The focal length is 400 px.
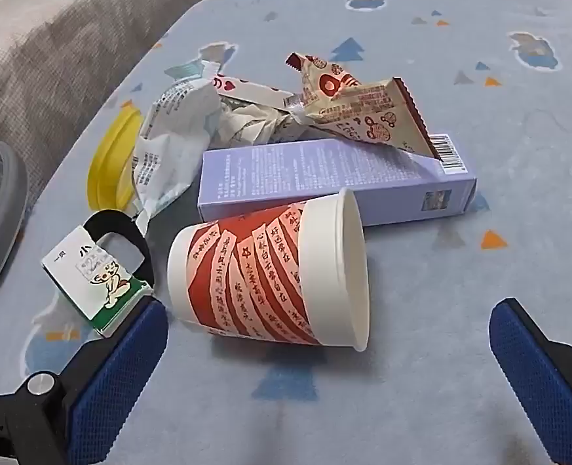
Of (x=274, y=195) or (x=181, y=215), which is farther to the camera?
(x=181, y=215)

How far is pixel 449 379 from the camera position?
0.17m

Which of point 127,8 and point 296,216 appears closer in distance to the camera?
point 296,216

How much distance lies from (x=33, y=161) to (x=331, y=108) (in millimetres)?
563

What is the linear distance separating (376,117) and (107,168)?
16.1cm

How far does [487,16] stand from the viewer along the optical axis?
15.12 inches

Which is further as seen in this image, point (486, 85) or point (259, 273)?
point (486, 85)

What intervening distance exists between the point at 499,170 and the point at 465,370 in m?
0.14

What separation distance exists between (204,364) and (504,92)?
0.31 metres

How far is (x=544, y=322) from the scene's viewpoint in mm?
173

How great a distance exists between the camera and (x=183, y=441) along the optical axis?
0.17m

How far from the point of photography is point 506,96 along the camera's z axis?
0.29 m

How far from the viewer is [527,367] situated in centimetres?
8.4

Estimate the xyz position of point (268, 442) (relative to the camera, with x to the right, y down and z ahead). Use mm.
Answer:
(-10, 96, 167)

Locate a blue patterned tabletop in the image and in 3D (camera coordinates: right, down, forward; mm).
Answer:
(557, 156), at (194, -51, 237)

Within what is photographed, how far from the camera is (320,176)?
210 millimetres

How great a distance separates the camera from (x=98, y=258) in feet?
0.70

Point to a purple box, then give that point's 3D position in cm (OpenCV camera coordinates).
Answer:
(329, 181), at (2.2, -2.6, 20.7)

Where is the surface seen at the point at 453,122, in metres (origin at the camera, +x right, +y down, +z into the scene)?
(0.125, -0.081, 0.275)
